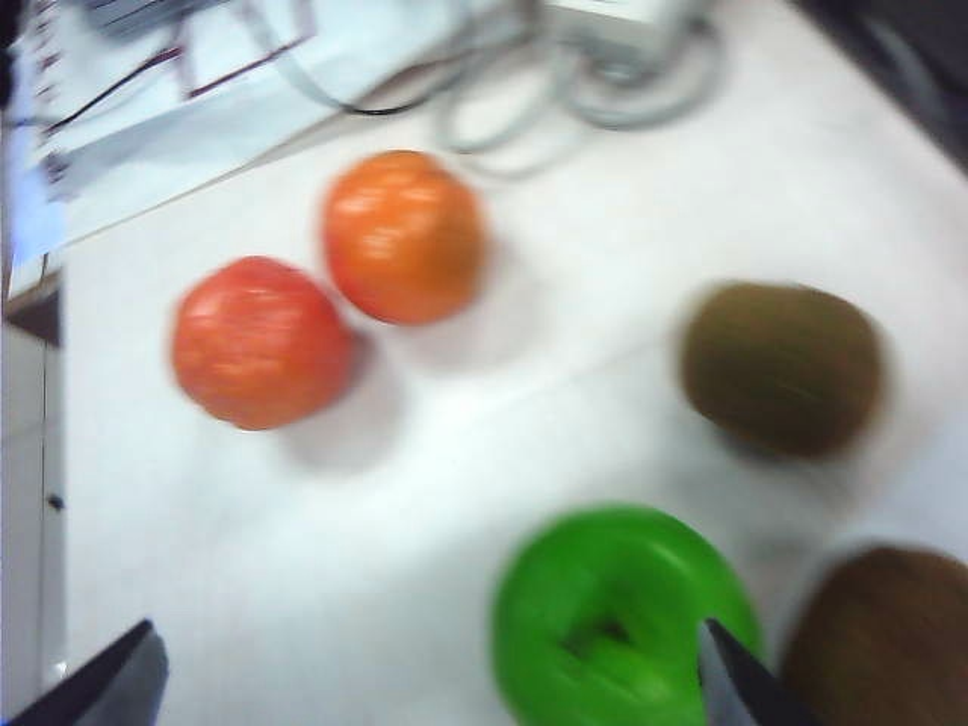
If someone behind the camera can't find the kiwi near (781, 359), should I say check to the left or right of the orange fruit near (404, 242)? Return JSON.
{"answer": "right"}
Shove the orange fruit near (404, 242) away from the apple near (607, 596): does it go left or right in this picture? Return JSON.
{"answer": "left"}
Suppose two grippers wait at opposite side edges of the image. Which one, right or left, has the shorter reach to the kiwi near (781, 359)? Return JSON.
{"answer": "right"}
